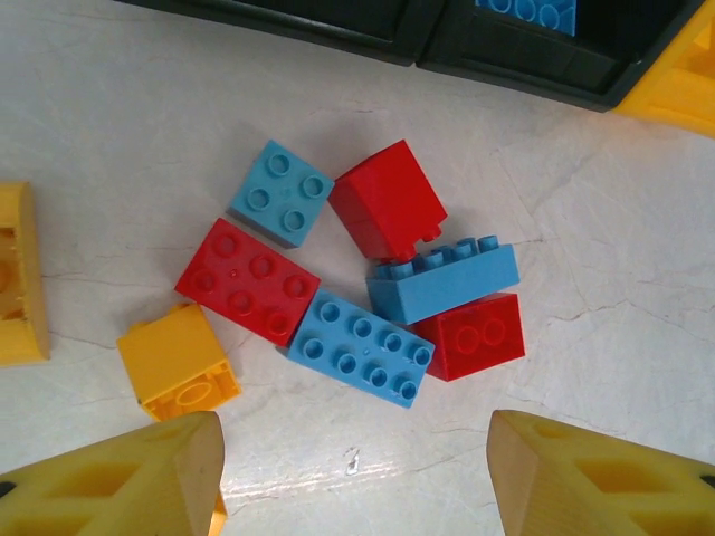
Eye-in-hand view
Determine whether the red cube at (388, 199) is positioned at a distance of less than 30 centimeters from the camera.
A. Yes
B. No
A
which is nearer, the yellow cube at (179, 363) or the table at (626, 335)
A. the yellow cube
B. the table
A
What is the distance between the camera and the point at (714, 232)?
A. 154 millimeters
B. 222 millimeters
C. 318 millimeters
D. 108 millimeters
C
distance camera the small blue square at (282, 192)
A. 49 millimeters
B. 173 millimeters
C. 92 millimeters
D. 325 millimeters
B
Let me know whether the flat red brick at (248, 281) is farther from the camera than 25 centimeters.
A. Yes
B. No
B
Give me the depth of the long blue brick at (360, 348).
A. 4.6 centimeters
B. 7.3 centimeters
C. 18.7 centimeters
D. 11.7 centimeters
C
